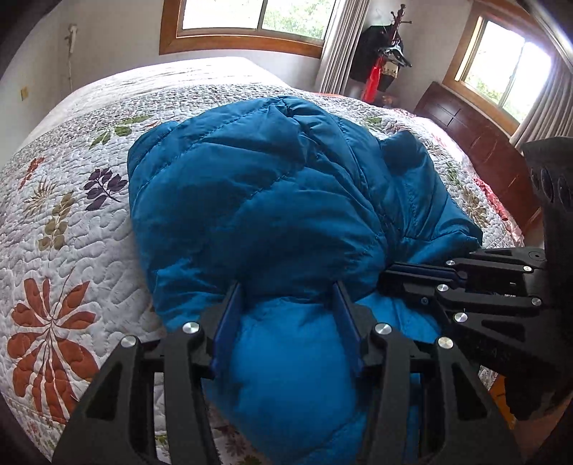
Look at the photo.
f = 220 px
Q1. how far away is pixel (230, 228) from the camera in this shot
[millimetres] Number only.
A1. 118

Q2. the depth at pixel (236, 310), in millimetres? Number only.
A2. 102

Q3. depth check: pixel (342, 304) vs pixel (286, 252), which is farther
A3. pixel (286, 252)

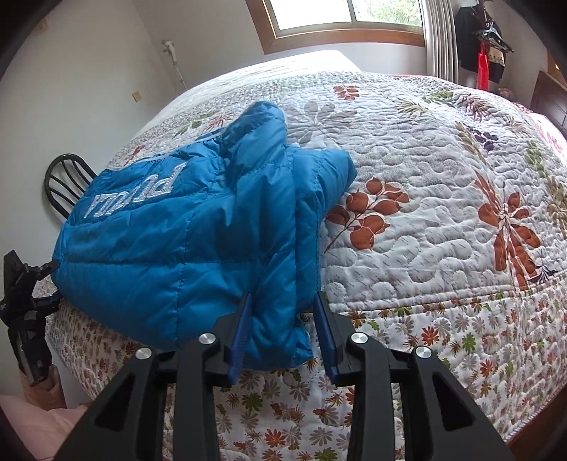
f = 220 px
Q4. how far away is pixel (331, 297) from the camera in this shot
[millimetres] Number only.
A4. 148

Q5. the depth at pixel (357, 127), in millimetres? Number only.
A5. 261

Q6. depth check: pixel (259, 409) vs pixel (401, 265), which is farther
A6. pixel (401, 265)

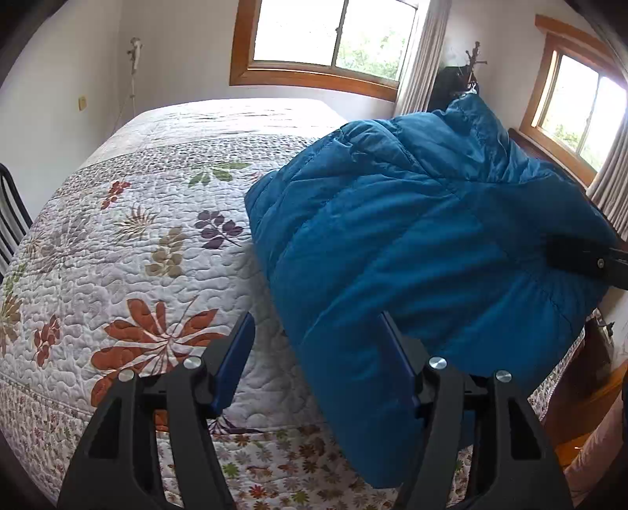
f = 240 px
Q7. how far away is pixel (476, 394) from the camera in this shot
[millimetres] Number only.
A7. 61

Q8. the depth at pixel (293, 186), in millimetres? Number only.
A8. 212

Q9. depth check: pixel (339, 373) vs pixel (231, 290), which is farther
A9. pixel (231, 290)

